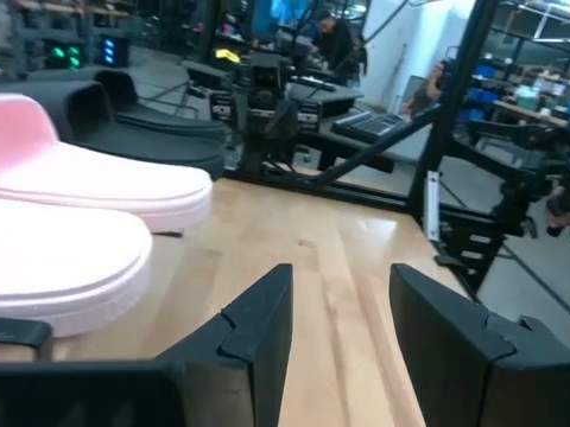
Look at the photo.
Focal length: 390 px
the pink slide at column 0, row 155 from fingertips, gripper axes: Left 20.1 cm, up 1.1 cm, forward 13.5 cm.
the black slide at column 74, row 101 from fingertips, gripper axes: Left 20.0 cm, up 3.9 cm, forward 22.1 cm.
